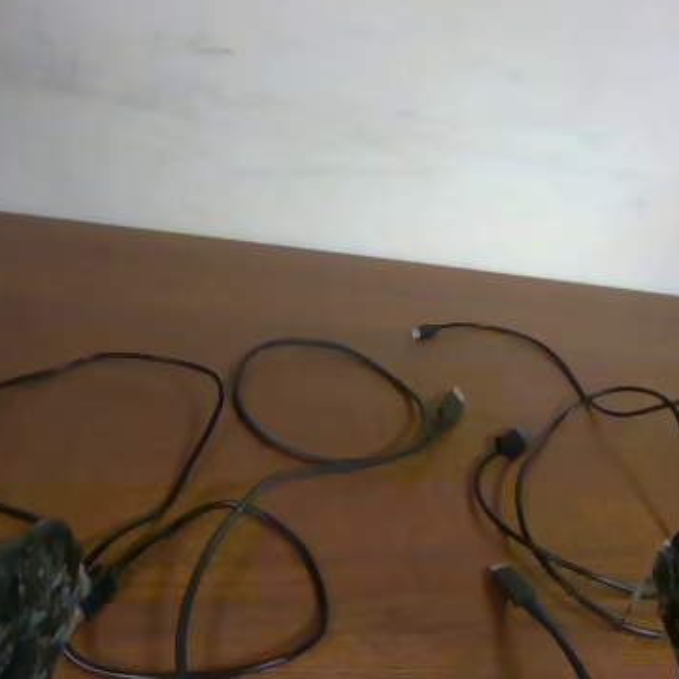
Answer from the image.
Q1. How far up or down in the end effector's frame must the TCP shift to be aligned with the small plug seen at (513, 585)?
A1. Down: 0.172 m.

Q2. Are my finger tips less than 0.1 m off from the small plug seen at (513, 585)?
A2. No.

